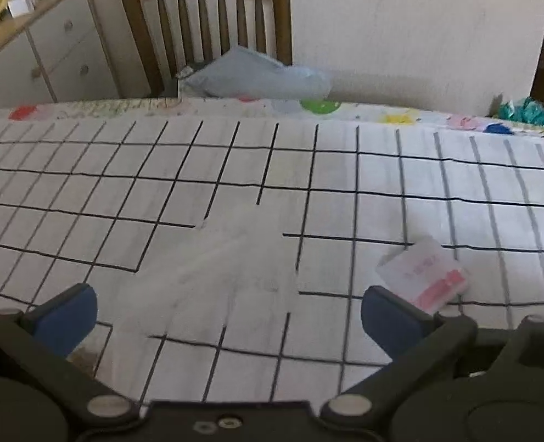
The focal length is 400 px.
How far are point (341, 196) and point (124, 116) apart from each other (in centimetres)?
25.7

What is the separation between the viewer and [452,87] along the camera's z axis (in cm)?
106.1

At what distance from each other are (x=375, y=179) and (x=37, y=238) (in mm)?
293

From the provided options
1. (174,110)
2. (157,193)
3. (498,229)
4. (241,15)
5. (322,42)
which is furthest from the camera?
(322,42)

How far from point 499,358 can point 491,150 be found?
327 mm

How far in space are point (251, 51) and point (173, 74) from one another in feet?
0.87

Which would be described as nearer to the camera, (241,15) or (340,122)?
(340,122)

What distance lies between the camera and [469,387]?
61 mm

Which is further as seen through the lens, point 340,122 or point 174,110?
point 174,110

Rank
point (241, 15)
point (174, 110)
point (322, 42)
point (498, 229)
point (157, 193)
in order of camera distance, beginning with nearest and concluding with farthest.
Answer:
point (498, 229), point (157, 193), point (174, 110), point (241, 15), point (322, 42)

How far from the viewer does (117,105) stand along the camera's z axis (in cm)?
44.0

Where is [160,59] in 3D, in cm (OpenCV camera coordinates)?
(-30.8, -45.1, 105.1)

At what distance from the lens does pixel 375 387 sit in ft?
0.21

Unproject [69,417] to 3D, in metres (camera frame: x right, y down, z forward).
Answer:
(-0.031, 0.032, 0.053)

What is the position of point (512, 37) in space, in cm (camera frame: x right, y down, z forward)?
(68.6, -48.7, 91.0)

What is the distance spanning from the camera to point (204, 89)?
807 mm

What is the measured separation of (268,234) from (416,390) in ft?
0.78

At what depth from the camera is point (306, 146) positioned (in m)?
0.36

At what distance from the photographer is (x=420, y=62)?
1.02 m

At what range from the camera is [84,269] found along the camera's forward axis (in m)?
0.29

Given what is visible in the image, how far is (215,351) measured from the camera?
9.61 inches

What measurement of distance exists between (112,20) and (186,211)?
95.0cm

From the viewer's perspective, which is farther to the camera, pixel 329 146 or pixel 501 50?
pixel 501 50
